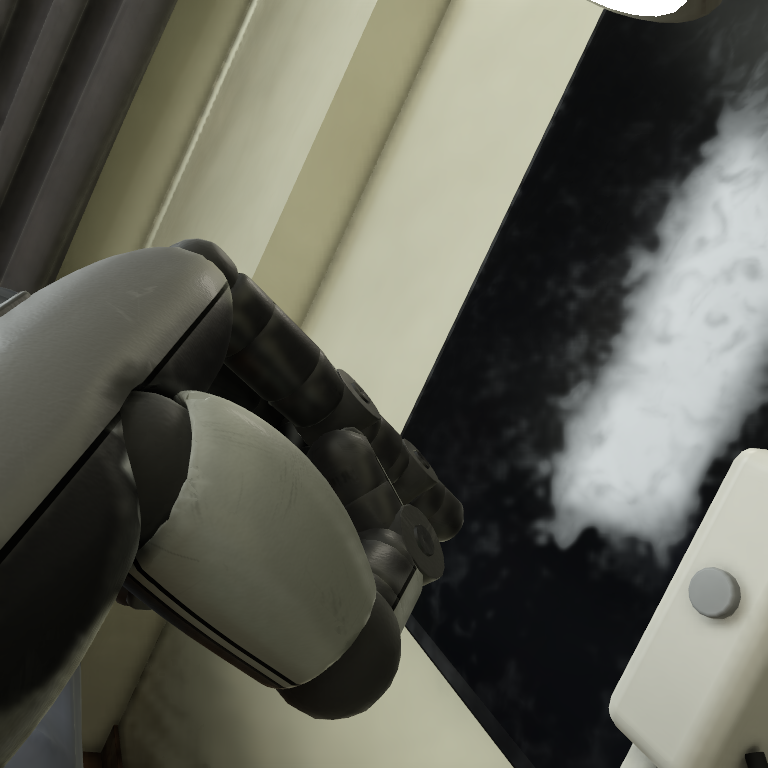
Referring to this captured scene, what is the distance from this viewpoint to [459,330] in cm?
80.4

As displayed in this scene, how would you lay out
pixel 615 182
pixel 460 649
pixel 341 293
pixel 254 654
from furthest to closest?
pixel 341 293
pixel 615 182
pixel 460 649
pixel 254 654

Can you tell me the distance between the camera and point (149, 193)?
257.6 cm

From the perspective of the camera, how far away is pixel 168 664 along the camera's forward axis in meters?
1.33

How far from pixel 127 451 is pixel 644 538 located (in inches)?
19.74

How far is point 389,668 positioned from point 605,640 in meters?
0.47

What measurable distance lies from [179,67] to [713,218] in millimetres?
2412

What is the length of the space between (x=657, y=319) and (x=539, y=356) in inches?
5.12

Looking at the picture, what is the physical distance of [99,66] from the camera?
7.235 ft

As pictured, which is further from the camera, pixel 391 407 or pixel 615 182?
pixel 391 407

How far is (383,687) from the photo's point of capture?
93 millimetres

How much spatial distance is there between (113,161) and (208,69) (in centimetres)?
48.7

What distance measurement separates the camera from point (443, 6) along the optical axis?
1318 millimetres

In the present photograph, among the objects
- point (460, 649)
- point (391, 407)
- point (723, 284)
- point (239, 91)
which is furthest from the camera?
point (239, 91)

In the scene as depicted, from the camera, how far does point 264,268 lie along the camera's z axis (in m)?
1.31

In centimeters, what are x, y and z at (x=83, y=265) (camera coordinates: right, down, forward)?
(-110.6, -43.6, 254.9)

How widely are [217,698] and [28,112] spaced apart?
1.90 meters

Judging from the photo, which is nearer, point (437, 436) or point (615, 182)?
point (615, 182)

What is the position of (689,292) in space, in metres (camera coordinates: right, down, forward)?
(0.245, -0.073, 0.554)

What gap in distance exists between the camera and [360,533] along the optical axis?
0.12 metres

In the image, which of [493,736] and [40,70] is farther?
[40,70]

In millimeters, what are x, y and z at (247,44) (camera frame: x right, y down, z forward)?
(-444, -1105, 2254)

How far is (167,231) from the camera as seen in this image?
7.452 ft
